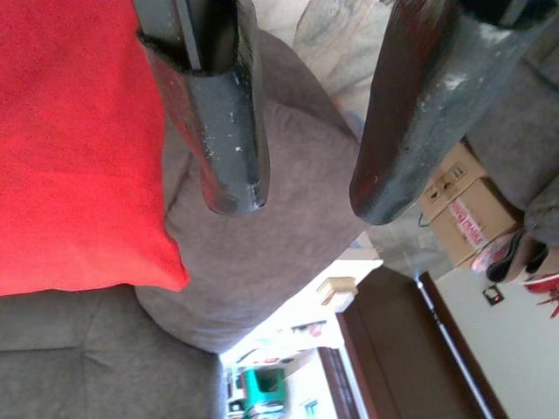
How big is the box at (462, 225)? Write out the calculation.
Actual size ~ 21.9 cm
Edge pixels: (440, 241), (499, 201)
Size in pixels = sqrt((499 - 440)**2 + (241 - 201)**2) = 71 px
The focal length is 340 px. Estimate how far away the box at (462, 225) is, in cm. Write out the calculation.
Distance from the camera = focal length * actual size / size in pixels = 340 * 21.9 / 71 = 104.9 cm
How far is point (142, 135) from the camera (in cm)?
29.7
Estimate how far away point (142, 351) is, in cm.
68.3
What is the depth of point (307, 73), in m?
0.662
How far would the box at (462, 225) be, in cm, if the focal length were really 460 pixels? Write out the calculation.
Distance from the camera = focal length * actual size / size in pixels = 460 * 21.9 / 71 = 141.9 cm
